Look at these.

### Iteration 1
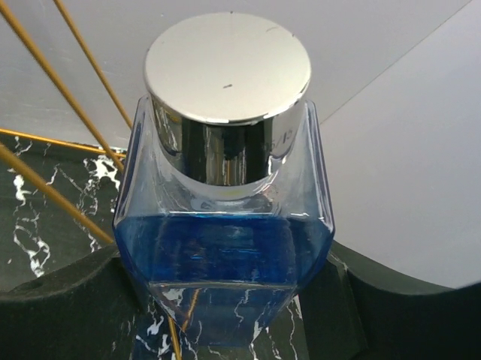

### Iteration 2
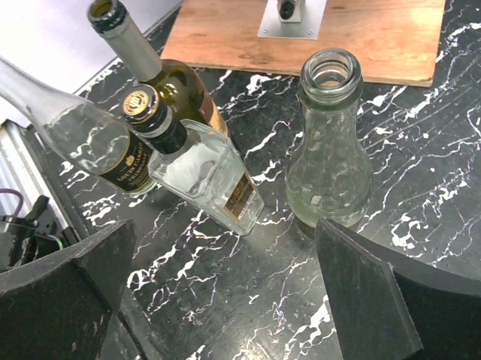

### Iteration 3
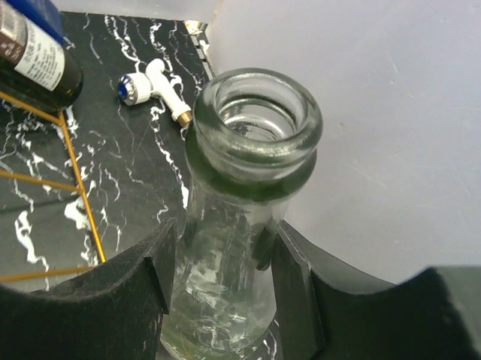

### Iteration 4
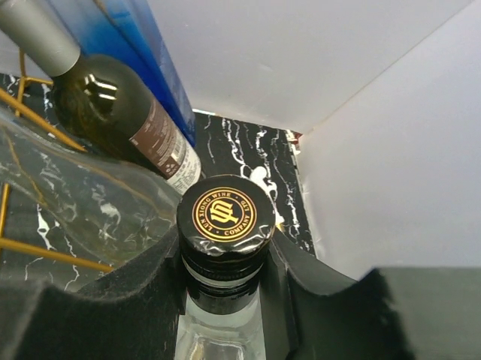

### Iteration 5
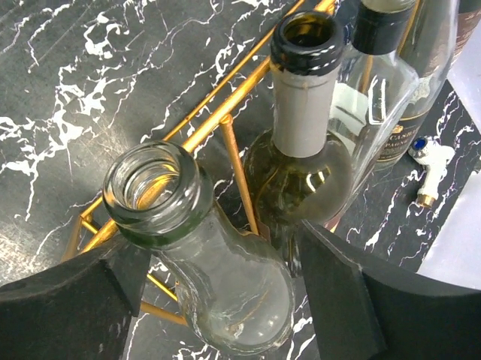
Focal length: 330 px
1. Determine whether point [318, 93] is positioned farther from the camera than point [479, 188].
nope
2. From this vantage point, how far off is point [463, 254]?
approximately 525 millimetres
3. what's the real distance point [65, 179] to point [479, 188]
approximately 668 millimetres
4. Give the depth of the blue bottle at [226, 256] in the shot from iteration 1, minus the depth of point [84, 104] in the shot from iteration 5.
-220 millimetres
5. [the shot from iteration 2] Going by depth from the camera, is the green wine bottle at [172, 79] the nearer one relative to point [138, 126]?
nope
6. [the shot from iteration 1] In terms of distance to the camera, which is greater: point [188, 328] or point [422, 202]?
point [422, 202]
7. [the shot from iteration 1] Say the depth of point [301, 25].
approximately 373 millimetres
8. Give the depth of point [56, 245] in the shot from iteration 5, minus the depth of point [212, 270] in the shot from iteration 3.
150 millimetres
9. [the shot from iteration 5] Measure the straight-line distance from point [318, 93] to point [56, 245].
approximately 270 millimetres
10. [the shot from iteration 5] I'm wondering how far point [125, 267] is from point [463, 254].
approximately 576 millimetres
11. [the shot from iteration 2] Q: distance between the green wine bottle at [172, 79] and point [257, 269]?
approximately 263 millimetres
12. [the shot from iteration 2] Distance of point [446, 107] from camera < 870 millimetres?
yep
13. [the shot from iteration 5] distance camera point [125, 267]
approximately 115 millimetres
